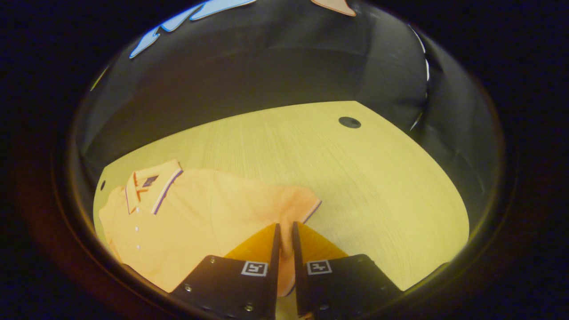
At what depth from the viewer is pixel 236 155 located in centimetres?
22.3

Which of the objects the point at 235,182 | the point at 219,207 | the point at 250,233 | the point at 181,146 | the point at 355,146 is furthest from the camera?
the point at 181,146

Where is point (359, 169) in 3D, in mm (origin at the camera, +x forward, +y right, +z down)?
(191, 110, 9)

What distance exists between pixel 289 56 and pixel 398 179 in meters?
0.358

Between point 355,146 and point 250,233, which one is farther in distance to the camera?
point 355,146

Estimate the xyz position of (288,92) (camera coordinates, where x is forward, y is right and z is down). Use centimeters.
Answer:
(32.6, 0.8, -21.1)

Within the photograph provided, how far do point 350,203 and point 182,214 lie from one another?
0.224 metres

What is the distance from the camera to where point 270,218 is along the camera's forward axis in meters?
0.152

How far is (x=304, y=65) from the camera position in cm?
26.5

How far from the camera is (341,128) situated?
0.265 meters

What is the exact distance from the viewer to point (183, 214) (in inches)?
5.84

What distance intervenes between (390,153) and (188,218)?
1.142 feet

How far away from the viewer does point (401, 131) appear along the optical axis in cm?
25.7

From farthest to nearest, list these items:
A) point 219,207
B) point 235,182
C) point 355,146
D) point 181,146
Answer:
1. point 181,146
2. point 355,146
3. point 235,182
4. point 219,207

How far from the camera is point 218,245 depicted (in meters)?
0.125

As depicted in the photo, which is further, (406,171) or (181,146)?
(181,146)

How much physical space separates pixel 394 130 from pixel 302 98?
265mm

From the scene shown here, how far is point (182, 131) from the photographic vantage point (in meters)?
0.308

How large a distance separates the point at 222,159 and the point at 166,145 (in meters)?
0.210

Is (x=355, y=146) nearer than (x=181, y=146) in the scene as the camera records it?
Yes

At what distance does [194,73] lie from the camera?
20.1 cm

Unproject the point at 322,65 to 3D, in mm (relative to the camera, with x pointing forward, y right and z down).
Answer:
(270, 94, -287)

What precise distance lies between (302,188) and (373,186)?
10.0 centimetres
